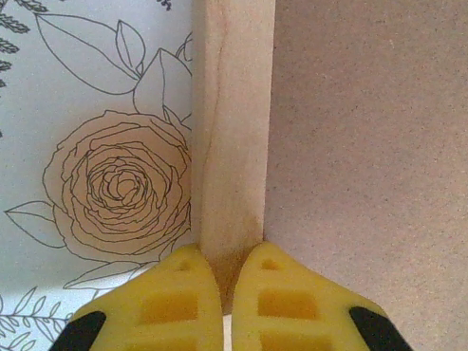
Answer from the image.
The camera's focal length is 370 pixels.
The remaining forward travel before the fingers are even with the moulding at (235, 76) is 0.011 meters.
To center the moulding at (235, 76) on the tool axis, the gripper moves 0.002 meters to the right and 0.047 meters up.
